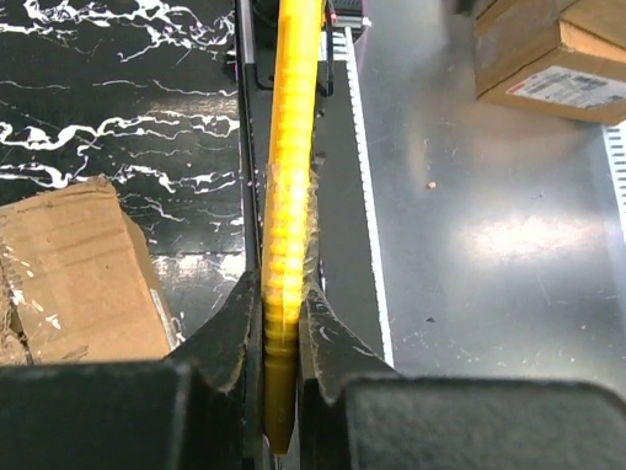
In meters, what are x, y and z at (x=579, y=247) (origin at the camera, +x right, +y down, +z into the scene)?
(0.327, 0.016, 0.600)

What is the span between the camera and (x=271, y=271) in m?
0.110

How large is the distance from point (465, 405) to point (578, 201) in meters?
0.663

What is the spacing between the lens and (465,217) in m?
0.564

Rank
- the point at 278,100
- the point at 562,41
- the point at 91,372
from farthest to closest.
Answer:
the point at 562,41 → the point at 278,100 → the point at 91,372

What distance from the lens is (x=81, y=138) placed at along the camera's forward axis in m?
0.465

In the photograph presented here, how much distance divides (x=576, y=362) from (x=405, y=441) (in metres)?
0.628

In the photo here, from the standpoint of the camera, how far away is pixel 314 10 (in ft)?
0.340

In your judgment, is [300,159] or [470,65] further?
[470,65]

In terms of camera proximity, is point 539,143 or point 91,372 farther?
point 539,143

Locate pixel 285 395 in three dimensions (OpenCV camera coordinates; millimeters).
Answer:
(-6, 37, 110)

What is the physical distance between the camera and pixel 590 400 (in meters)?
0.035

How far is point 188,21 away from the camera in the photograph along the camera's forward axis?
1.695 ft

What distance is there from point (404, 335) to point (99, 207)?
347mm

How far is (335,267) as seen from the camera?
509 mm

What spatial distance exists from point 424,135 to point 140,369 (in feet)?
1.860

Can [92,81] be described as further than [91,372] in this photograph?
Yes

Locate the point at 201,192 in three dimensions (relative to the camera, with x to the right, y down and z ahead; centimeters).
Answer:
(-11.6, -4.4, 48.9)

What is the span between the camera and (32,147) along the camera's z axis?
0.451 meters

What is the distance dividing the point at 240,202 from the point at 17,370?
469 millimetres

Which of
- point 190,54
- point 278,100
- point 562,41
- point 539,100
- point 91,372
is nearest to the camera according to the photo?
point 91,372

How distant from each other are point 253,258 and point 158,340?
209 mm

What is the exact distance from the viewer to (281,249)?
0.109 metres
